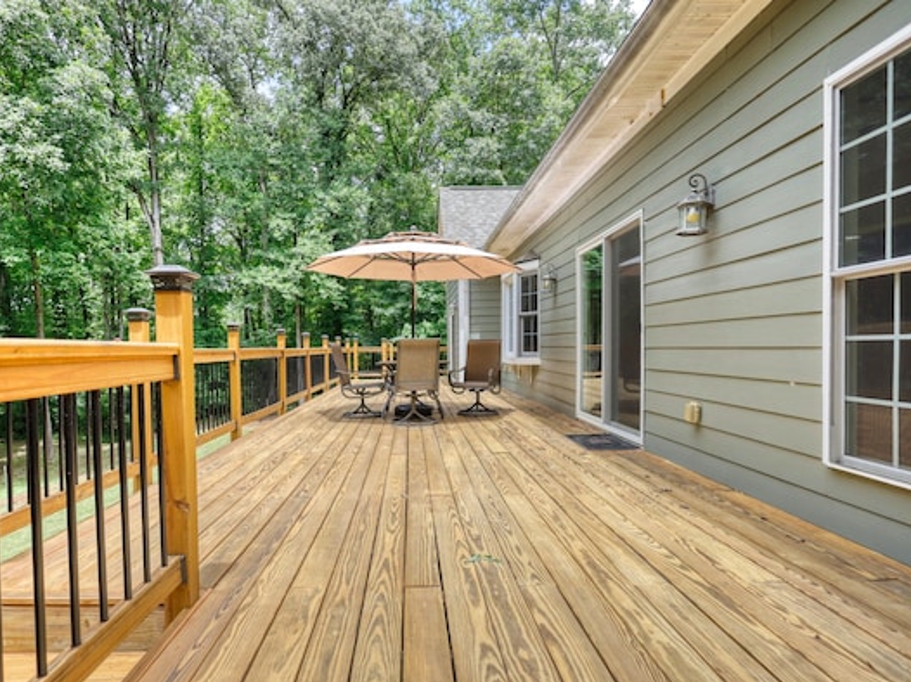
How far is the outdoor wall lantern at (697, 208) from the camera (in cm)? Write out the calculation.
Edge pixels: (696, 172), (694, 236)
True size ≈ 39.9 cm
Size in the image = √((696 - 694)² + (236 - 172)²) = 64 px
Focal length ≈ 510 px
Distance = focal length · true size / size in the image = 510 · 39.9 / 64 = 318.0 cm
